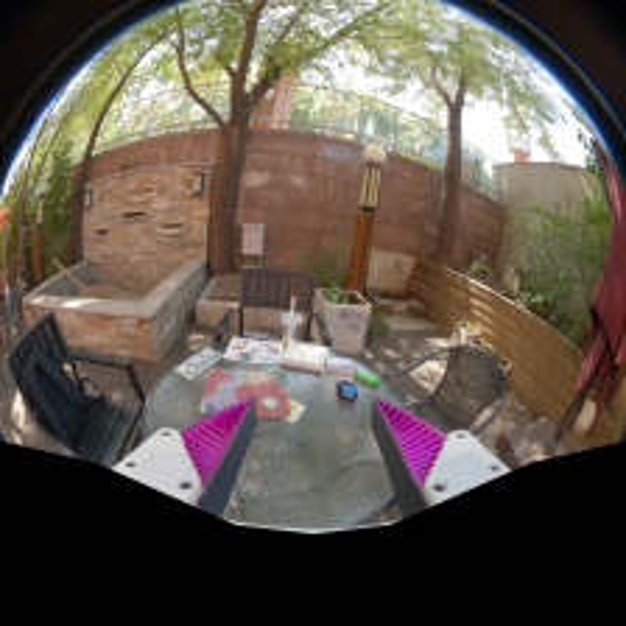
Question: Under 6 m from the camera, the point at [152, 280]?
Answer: yes

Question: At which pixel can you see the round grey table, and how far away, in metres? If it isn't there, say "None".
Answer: [314, 482], 0.44 m

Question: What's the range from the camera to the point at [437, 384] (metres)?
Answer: 2.05

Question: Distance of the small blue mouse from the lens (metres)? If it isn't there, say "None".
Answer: 0.72

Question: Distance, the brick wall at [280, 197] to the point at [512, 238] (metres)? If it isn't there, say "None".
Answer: 4.97

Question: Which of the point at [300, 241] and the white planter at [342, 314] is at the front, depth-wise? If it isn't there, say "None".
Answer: white planter at [342, 314]

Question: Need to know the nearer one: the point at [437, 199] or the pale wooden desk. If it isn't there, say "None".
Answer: None

